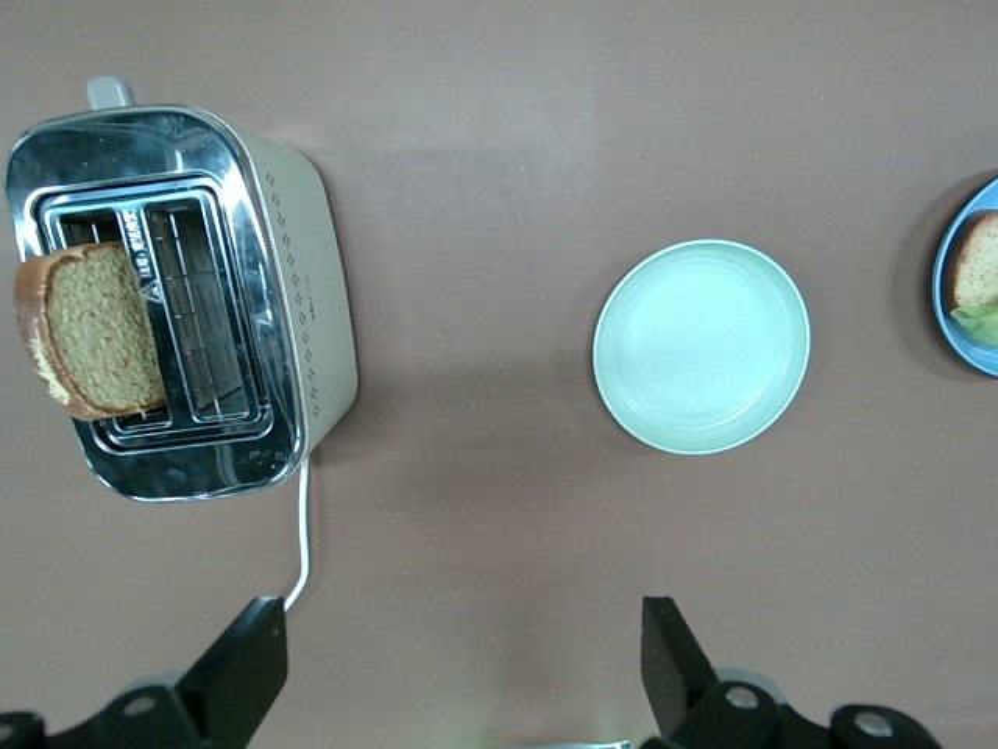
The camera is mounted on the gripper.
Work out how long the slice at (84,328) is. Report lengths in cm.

Around 9.9 cm long.

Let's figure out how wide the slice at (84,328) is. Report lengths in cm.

Best guess: 6.9 cm.

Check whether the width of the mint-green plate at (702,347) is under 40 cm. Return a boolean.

True

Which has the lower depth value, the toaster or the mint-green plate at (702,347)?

Should be the toaster.

